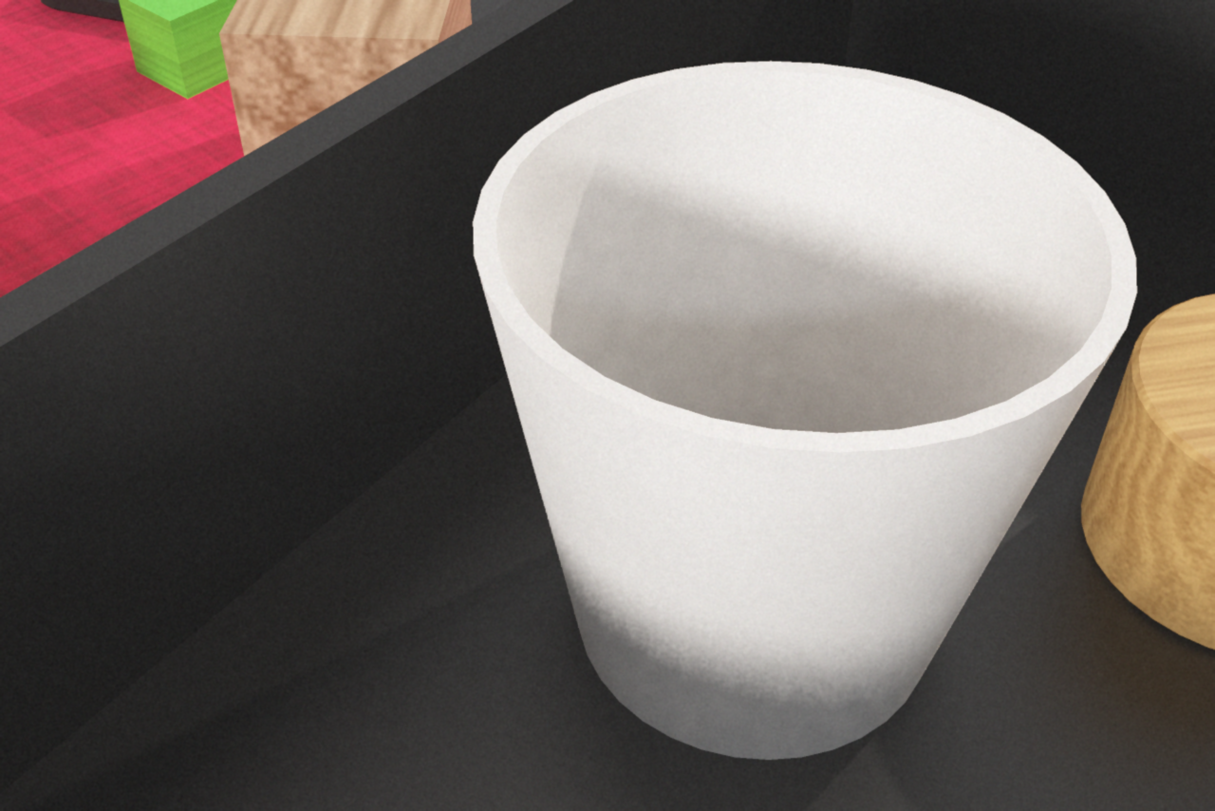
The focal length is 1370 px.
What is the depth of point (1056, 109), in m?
0.33
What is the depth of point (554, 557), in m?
0.24
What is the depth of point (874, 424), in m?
0.24
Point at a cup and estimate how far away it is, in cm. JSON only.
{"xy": [795, 320], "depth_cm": 23.3}
